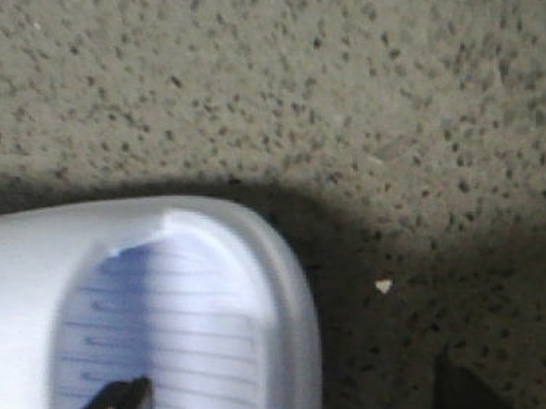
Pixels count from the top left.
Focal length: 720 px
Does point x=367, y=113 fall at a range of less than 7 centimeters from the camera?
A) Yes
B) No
B
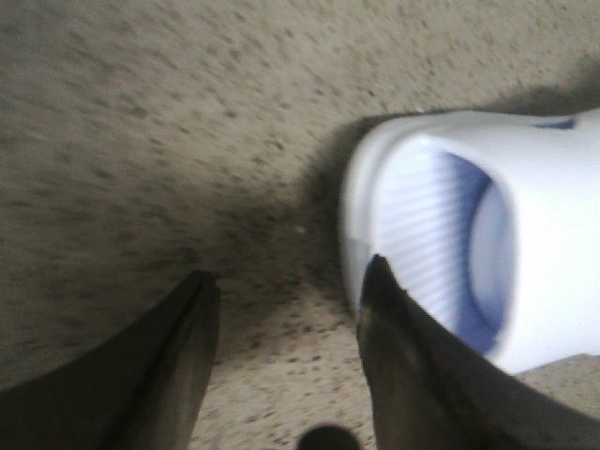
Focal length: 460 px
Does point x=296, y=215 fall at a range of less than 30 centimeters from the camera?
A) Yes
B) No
A
